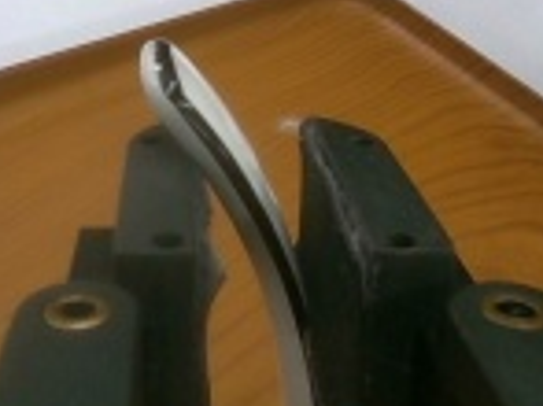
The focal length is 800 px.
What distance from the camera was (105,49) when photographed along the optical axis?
25.8cm

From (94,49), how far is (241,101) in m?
0.058

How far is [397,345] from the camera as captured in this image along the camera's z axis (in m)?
0.077

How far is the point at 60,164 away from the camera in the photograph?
221mm

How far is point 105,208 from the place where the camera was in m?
0.217

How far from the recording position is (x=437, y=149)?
32.1 centimetres

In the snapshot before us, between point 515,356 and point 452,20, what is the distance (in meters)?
0.395

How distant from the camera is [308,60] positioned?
0.330m

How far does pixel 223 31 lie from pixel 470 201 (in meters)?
0.114

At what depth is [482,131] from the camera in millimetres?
350

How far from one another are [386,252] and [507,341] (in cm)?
1.2

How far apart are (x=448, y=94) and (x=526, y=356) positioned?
30.8cm

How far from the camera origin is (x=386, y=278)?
7.4 centimetres

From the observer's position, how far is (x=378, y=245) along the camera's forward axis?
74mm

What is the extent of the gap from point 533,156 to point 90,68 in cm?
19.7

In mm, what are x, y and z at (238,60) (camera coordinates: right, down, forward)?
(-13, -55, 305)

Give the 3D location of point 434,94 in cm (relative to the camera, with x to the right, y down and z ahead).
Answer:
(6.9, -4.8, 35.6)

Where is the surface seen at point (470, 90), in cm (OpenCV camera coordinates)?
(8.9, -5.2, 37.4)
